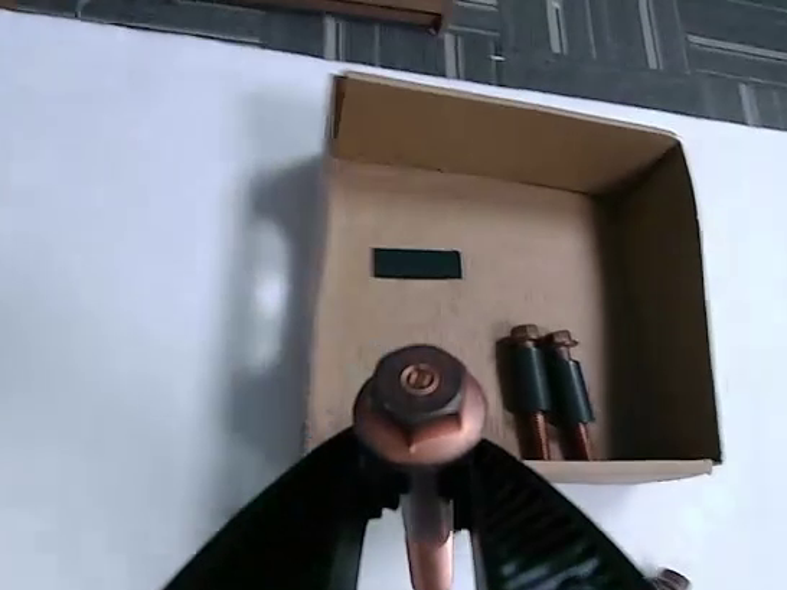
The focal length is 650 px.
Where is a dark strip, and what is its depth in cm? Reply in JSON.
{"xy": [417, 266], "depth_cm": 35.6}
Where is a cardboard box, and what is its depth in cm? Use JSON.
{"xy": [645, 289], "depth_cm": 37.2}
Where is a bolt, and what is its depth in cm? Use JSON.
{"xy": [418, 406], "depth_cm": 11.2}
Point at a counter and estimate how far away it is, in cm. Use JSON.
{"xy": [134, 289], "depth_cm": 31.5}
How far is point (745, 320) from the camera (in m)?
0.41
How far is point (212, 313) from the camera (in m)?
0.32
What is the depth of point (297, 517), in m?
0.10
